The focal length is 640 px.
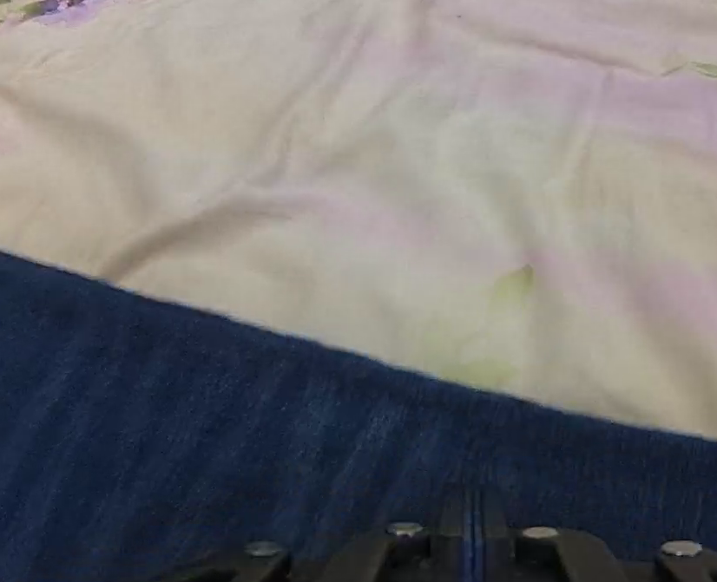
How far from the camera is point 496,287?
218 mm

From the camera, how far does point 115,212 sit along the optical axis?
26.3 cm

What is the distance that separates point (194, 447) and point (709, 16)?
36.3 cm

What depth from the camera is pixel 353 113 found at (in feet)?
0.944

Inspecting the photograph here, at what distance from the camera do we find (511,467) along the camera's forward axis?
0.572 feet

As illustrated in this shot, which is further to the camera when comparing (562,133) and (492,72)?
(492,72)

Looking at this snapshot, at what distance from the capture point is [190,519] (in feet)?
0.574

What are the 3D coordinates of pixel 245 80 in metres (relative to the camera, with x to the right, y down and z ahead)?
(-0.060, -0.106, 0.316)

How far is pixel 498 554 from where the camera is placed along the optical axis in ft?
0.317

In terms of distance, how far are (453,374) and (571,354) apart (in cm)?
3.8

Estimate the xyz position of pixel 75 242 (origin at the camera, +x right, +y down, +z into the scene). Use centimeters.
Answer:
(-11.9, -2.2, 25.4)

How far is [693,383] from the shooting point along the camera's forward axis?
0.603 feet

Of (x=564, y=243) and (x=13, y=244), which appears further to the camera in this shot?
(x=13, y=244)

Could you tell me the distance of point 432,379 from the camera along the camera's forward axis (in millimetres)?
196

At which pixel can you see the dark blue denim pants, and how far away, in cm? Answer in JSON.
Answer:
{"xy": [45, 422], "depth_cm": 20.0}

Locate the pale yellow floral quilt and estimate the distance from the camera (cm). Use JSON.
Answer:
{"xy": [392, 153], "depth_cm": 26.6}

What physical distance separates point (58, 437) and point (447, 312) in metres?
0.137

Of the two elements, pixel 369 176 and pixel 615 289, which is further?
pixel 369 176

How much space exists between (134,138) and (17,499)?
177 mm
